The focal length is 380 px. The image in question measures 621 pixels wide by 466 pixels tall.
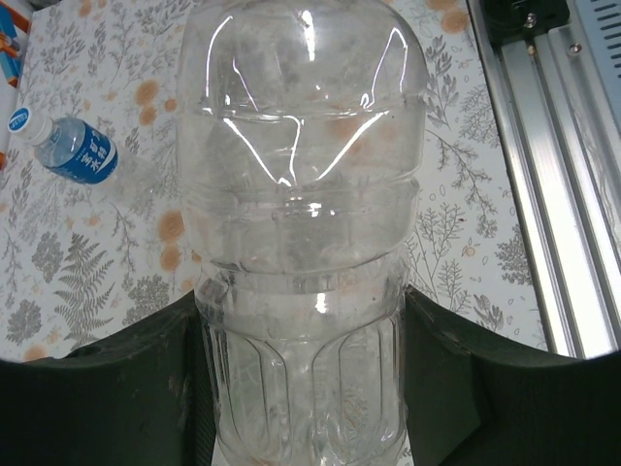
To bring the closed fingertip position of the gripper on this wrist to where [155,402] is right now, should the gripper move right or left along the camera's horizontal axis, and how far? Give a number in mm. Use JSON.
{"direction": "left", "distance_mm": 33}

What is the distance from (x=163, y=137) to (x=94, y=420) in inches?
19.55

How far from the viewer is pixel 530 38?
0.38m

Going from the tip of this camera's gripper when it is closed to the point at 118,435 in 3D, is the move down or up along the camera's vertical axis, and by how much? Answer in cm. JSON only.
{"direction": "down", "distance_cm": 1.7}

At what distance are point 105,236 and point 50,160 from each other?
0.14m

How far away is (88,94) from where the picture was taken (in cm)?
58.1

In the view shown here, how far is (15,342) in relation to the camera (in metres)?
0.50

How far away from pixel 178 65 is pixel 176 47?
3.4 centimetres

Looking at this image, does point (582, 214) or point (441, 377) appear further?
point (582, 214)

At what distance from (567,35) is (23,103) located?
0.78m

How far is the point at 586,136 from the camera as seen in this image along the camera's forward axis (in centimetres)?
33.5

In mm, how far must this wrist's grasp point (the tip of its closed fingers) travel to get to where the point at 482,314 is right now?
237

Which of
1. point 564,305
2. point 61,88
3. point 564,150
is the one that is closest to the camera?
point 564,305

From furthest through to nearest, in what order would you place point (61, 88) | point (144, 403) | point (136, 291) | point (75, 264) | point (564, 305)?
point (61, 88)
point (75, 264)
point (136, 291)
point (564, 305)
point (144, 403)

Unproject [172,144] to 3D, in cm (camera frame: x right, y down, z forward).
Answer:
(-17.6, -11.7, 49.6)

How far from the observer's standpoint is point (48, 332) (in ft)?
1.58

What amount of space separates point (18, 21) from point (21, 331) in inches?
23.35

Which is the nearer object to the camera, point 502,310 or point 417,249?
point 502,310

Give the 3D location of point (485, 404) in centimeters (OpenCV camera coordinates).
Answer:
(3.0, 2.8, 6.2)

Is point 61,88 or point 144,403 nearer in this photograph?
point 144,403

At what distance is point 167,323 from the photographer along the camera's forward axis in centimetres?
9.6

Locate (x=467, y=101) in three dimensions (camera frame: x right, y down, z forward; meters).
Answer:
(0.161, -0.133, 0.379)

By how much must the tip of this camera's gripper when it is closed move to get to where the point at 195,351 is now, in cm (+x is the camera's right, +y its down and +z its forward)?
(-3.2, 1.4, -4.4)

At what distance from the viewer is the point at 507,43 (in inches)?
15.00

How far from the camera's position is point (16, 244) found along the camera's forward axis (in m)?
0.55

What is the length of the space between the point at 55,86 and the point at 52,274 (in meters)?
0.32

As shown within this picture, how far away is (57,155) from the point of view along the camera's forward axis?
0.38 meters
